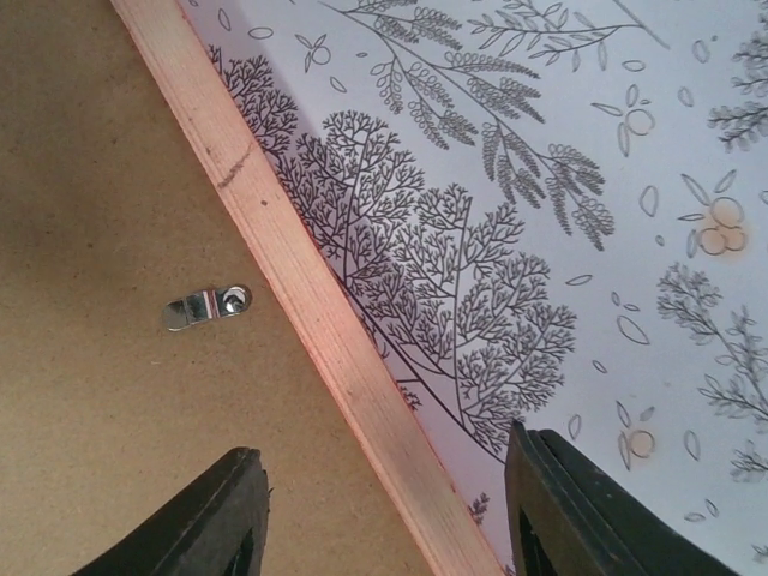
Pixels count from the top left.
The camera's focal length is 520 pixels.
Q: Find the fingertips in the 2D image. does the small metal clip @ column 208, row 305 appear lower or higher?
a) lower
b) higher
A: b
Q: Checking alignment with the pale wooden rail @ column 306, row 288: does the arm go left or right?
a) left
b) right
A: a
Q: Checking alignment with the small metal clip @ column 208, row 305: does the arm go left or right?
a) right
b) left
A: b
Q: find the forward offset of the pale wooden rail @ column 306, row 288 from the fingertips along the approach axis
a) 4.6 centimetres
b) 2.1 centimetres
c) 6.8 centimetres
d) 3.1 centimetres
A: a
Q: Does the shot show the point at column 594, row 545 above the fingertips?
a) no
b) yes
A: a
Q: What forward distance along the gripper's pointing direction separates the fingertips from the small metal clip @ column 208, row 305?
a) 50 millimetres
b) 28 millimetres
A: a
